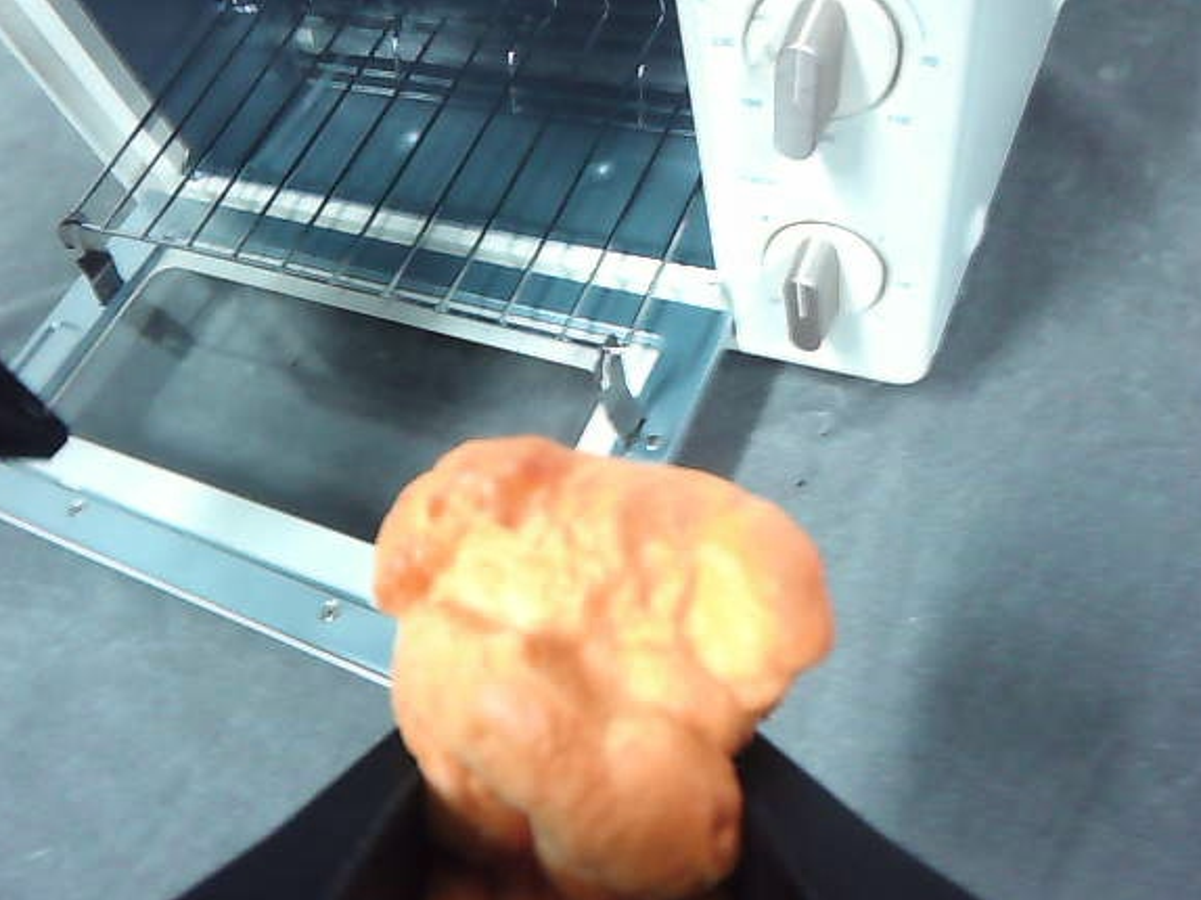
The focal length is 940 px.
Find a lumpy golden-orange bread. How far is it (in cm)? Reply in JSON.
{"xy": [607, 616], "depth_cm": 8.9}
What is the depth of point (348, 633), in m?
0.31
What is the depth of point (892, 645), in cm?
30.1
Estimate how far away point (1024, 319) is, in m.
0.35
